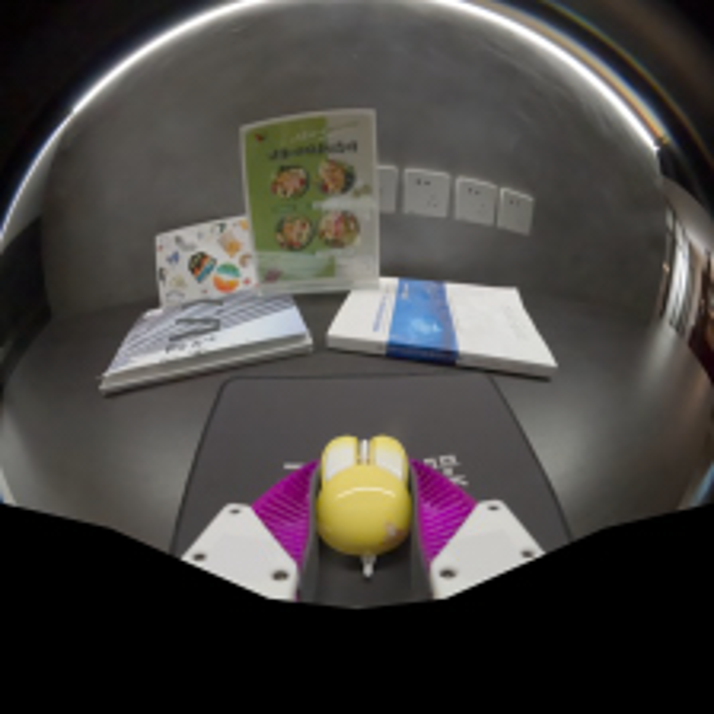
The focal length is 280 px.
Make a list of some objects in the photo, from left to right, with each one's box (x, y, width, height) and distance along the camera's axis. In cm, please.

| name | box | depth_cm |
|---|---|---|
| gray striped book | [99, 293, 213, 102] | 33.3 |
| white patterned card | [156, 217, 102, 89] | 44.4 |
| black mouse pad | [172, 373, 399, 233] | 23.9 |
| green menu sign | [242, 108, 137, 185] | 35.9 |
| white and blue book | [328, 277, 230, 99] | 36.2 |
| white wall socket | [379, 166, 19, 48] | 41.9 |
| white wall socket | [402, 169, 47, 48] | 43.7 |
| white wall socket | [456, 175, 41, 51] | 44.2 |
| white wall socket | [497, 188, 39, 48] | 45.2 |

